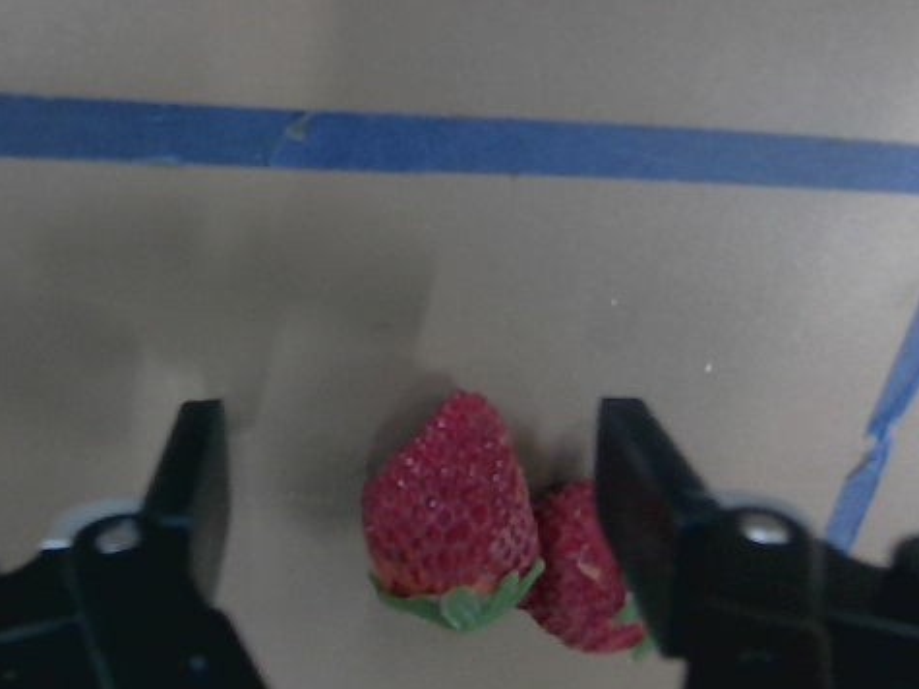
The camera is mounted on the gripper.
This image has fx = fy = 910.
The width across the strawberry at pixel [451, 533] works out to three centimetres.
